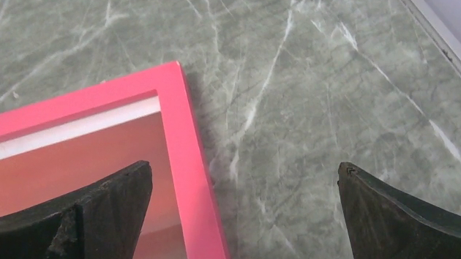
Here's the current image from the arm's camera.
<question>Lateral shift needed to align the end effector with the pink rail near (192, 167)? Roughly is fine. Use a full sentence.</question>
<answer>The arm's lateral step to align the jaws with the pink rail near (192, 167) is 3 centimetres to the left.</answer>
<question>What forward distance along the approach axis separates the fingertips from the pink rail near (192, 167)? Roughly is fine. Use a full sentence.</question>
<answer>The forward distance from the fingertips along the gripper's pointing direction to the pink rail near (192, 167) is 3 centimetres.</answer>
